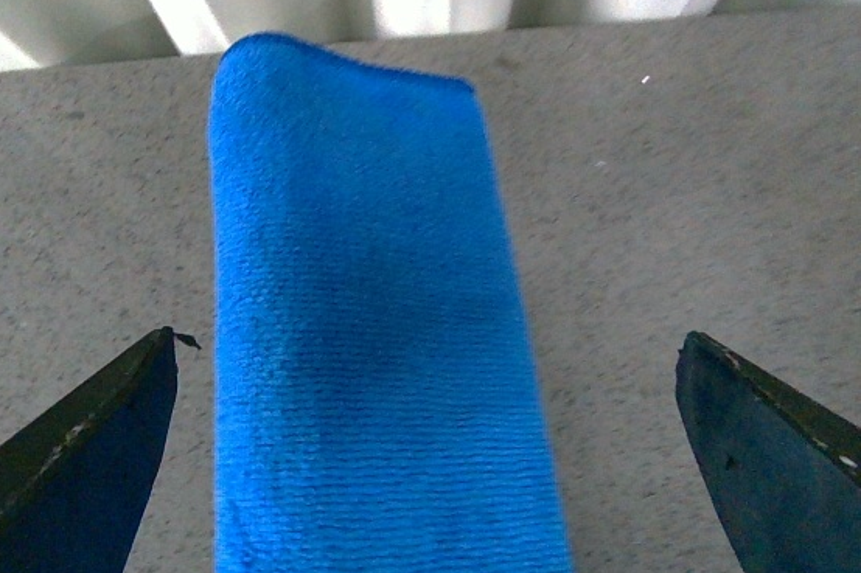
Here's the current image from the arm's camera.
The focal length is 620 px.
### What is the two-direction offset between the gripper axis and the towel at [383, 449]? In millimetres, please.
left 3, down 72

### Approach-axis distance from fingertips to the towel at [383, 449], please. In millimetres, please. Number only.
42

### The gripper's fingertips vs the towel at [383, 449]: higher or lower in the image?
higher

